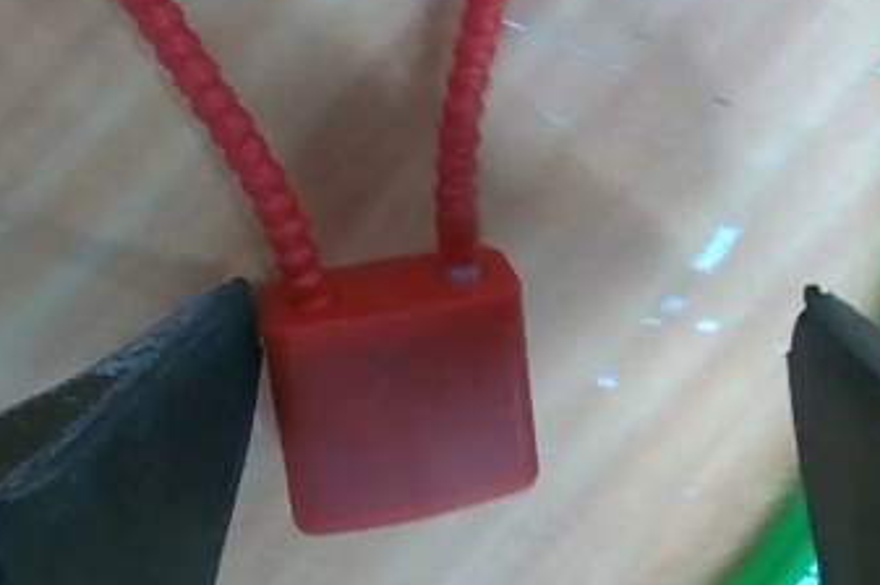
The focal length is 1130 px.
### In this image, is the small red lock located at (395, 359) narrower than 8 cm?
Yep

